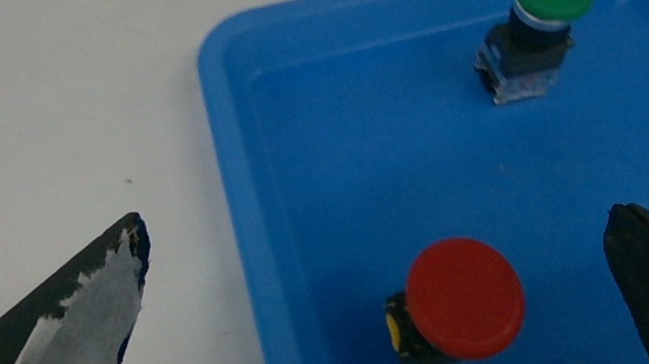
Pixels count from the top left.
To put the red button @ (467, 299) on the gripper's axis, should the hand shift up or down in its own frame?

down

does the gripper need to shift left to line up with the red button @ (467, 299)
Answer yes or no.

no

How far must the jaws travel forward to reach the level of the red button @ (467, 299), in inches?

about 1.8 inches

